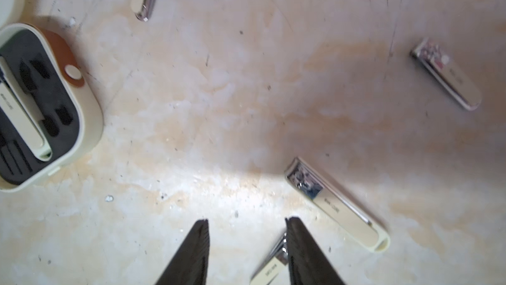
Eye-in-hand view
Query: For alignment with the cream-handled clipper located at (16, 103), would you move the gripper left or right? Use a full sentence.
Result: Horizontally, the cream-handled clipper located at (16, 103) is offset from the gripper to the left.
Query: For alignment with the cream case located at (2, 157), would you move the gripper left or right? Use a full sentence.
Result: Horizontally, the cream case located at (2, 157) is offset from the gripper to the left.
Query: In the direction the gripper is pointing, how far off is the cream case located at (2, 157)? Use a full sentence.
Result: The forward offset of the cream case located at (2, 157) from the gripper's fingertips along the approach axis is 82 millimetres.
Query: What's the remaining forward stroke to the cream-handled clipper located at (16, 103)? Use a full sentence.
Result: Projected onto the approach axis, the distance from the fingertips to the cream-handled clipper located at (16, 103) comes to 92 millimetres.
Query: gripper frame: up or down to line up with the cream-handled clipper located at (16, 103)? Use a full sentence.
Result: To aim directly at the cream-handled clipper located at (16, 103), the end effector must shift, in its own frame, up.
